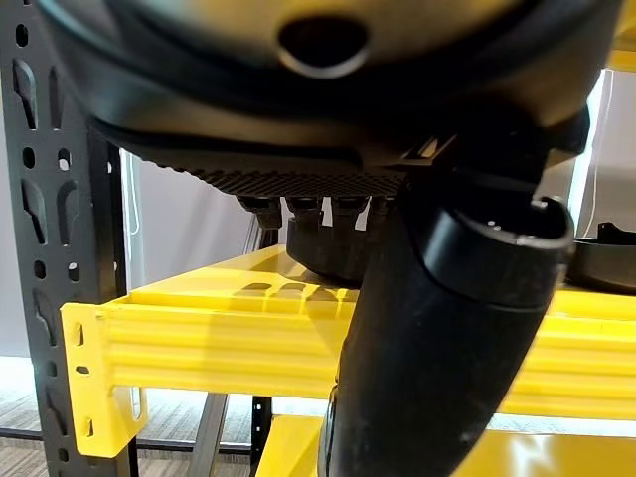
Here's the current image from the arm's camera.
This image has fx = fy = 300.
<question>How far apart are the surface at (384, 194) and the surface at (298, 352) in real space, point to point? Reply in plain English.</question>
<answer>Approximately 4.7 in.</answer>
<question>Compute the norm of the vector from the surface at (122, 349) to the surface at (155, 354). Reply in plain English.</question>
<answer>~0.8 in</answer>
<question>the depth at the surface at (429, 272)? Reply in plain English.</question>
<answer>Somewhere near 2.5 in.</answer>
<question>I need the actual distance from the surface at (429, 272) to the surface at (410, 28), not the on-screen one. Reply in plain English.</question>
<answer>The distance is about 1.7 in.</answer>
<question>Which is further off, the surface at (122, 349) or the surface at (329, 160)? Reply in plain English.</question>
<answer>Farther: the surface at (122, 349)</answer>
